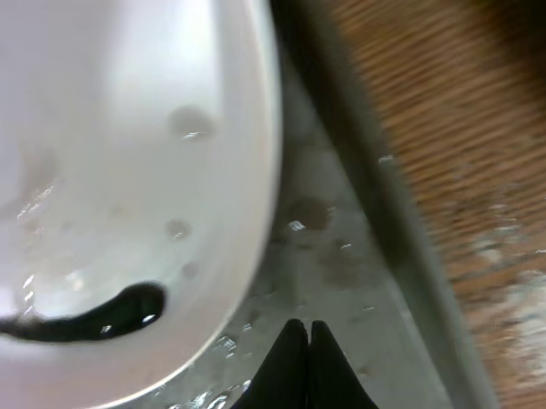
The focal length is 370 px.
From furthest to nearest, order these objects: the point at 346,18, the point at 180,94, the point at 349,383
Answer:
the point at 180,94
the point at 346,18
the point at 349,383

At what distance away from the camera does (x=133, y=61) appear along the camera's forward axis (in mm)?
112

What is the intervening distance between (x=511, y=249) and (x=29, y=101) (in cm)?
15.0

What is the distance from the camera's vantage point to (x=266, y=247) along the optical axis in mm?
116

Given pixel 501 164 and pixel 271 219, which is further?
pixel 271 219

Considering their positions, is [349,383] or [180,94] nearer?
[349,383]

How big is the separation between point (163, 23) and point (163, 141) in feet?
0.110

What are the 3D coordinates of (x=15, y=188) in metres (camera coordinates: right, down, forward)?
(-0.087, -0.006, 0.132)

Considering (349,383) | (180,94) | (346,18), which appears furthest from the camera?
(180,94)

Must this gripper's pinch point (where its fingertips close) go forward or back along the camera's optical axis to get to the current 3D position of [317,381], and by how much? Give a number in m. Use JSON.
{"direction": "back", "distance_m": 0.031}

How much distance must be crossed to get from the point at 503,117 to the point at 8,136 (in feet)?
0.486

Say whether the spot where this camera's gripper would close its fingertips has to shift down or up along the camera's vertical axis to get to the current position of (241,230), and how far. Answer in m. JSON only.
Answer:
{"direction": "up", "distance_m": 0.027}

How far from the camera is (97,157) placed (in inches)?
4.84

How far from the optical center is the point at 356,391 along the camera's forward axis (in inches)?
2.34

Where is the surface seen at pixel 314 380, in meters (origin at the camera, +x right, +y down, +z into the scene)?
(0.008, 0.031, 0.066)

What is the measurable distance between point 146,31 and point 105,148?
3.8 centimetres

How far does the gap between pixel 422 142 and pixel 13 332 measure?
157 mm

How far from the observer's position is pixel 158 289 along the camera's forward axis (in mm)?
130

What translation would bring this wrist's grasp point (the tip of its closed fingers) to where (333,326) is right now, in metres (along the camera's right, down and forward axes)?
(0.011, 0.004, 0.019)

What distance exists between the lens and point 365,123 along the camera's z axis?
93mm

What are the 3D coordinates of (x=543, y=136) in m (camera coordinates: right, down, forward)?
(0.067, -0.017, 0.085)

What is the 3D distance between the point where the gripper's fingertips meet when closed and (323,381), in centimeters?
3.2

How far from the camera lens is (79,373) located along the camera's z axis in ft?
0.446

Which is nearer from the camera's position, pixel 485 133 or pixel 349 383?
pixel 349 383

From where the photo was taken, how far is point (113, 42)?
11.2cm

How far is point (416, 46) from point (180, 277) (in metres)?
0.100

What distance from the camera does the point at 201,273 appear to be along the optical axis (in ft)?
0.407
